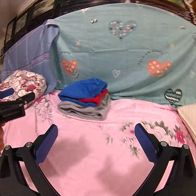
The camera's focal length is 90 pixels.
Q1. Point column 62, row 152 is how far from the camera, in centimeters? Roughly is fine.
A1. 27 centimeters.

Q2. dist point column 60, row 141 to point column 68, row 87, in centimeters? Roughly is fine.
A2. 27 centimeters.

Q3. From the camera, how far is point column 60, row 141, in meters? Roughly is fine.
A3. 0.32 meters.

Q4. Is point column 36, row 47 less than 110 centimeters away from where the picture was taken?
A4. Yes.

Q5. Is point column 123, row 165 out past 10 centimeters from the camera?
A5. Yes.

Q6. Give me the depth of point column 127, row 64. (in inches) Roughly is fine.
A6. 20 inches.

